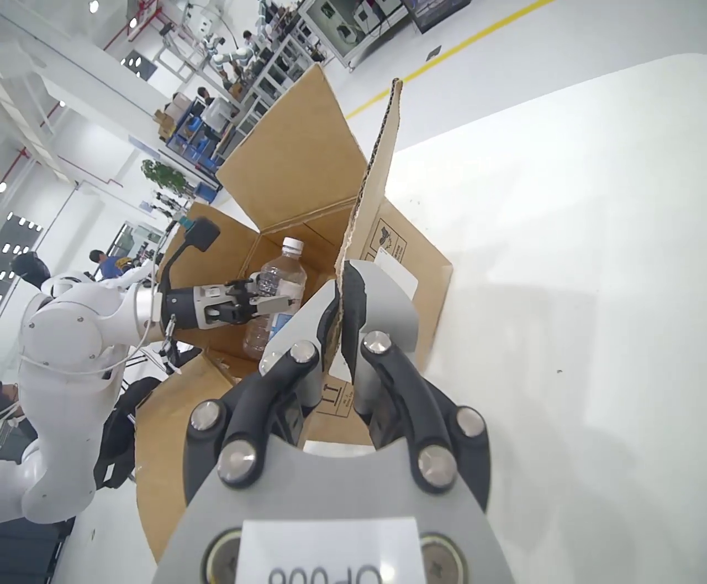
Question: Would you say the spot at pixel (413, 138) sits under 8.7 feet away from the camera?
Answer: Yes

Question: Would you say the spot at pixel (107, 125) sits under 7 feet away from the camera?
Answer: No

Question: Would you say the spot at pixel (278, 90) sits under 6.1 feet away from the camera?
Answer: No

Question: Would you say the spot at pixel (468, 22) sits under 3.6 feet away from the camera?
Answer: No

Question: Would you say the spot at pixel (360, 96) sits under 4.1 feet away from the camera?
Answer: No

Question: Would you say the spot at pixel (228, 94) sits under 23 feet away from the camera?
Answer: Yes

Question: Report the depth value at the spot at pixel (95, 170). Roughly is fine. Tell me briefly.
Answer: The camera is separated from the spot at pixel (95, 170) by 18 feet.

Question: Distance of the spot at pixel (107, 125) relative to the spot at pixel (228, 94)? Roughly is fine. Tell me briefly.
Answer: The spot at pixel (228, 94) and the spot at pixel (107, 125) are 8 feet apart.

